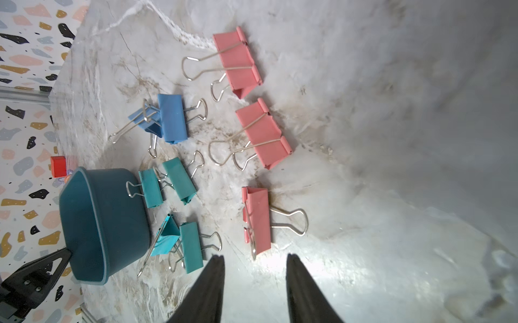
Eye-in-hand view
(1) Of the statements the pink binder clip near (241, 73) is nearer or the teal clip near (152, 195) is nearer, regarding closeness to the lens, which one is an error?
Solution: the teal clip is nearer
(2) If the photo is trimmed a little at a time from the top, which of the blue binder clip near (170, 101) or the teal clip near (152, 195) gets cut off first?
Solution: the blue binder clip
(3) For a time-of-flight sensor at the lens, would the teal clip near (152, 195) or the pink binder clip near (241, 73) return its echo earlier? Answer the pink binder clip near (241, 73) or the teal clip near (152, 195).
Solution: the pink binder clip
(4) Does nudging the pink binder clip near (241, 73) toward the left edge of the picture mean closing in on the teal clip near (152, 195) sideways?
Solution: yes
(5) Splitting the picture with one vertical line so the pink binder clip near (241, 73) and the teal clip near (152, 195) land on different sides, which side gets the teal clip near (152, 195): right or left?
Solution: left
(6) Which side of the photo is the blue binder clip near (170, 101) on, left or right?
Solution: left
